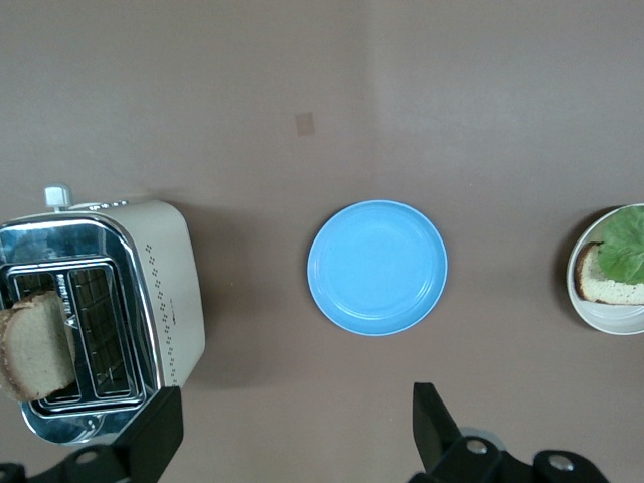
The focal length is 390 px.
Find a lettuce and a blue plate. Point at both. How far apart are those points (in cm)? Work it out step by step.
Lettuce: at (620, 257), depth ≈ 55.0 cm
Blue plate: at (376, 267), depth ≈ 56.6 cm
Gap across the image ≈ 34.6 cm
Depth gap = 56.6 - 55.0 = 1.6 cm
Total distance = sqrt(gap across the image^2 + depth gap^2) = sqrt(34.6^2 + 1.6^2) = 34.6 cm
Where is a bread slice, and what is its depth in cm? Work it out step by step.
Pixel: (36, 359)
Edge pixels: (24, 300), (41, 397)
Size in the image = sqrt((41 - 24)^2 + (397 - 300)^2) = 98 px
Actual size ≈ 9.7 cm
Depth = focal length * actual size / size in the image = 390 * 9.7 / 98 = 38.6 cm
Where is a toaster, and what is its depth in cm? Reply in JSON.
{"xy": [117, 261], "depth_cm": 37.8}
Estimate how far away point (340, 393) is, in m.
0.612
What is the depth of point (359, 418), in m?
0.622
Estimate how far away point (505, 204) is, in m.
0.563
